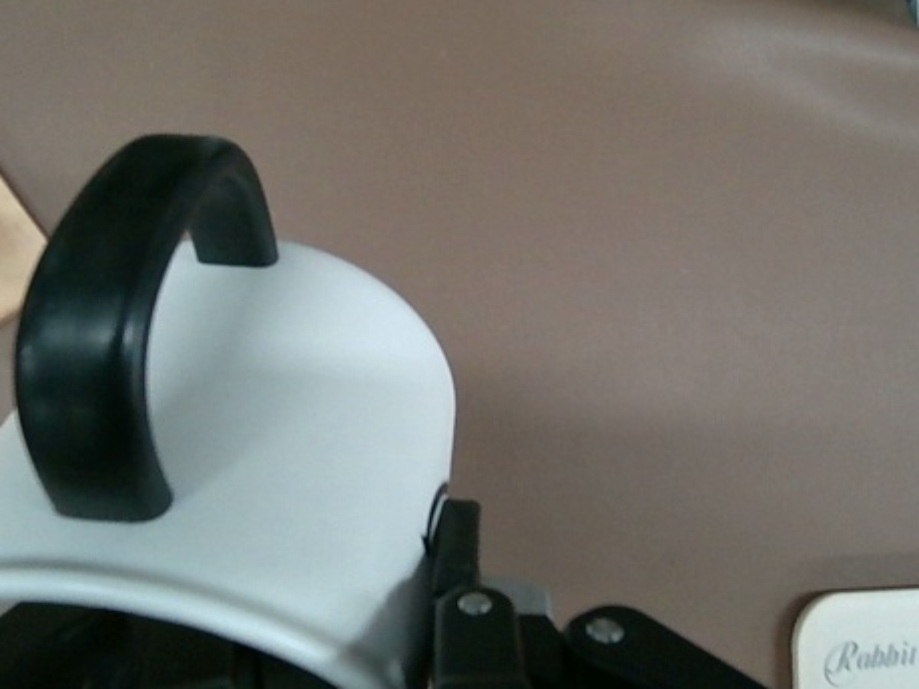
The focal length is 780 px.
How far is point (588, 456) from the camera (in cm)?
49.2
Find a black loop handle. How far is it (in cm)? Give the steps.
Position in the image: (169, 185)
Opposite edges: (52, 503), (210, 138)
Span in the image = √((210 - 52)² + (503 - 138)²) = 398 px
Real span ≈ 5.5 cm
Depth = focal length · real span / span in the image = 780 · 5.5 / 398 = 10.8 cm
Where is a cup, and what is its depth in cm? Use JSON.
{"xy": [217, 461], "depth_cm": 11.7}
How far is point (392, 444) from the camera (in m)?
0.141
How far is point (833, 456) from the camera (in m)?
0.535
